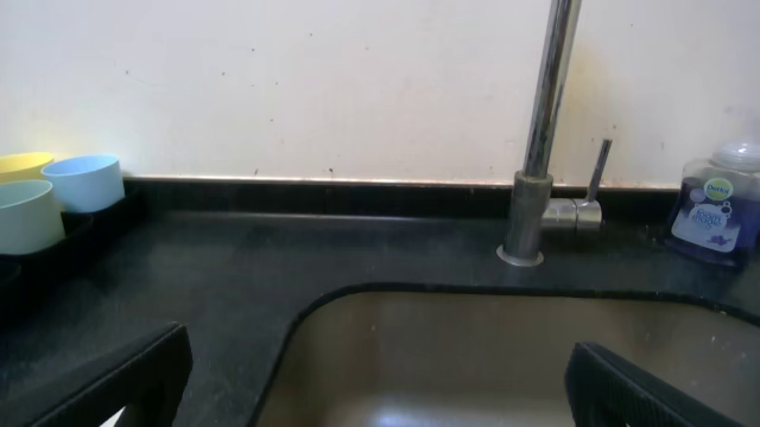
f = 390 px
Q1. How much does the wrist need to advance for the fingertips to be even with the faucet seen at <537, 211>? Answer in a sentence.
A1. In the gripper's forward direction, the gap from the tips to the faucet seen at <537, 211> measures 0.311m.

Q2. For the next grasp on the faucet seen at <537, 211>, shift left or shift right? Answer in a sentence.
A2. With respect to the fingers, the faucet seen at <537, 211> is located on the right.

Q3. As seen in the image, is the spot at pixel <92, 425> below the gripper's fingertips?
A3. Yes.

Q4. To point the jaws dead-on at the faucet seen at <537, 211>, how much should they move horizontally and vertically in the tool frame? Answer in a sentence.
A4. To center the faucet seen at <537, 211> on the tool axis, the gripper moves 0.168m to the right and 0.120m down.

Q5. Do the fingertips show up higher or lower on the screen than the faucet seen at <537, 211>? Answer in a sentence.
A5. The fingertips are lower in the picture.

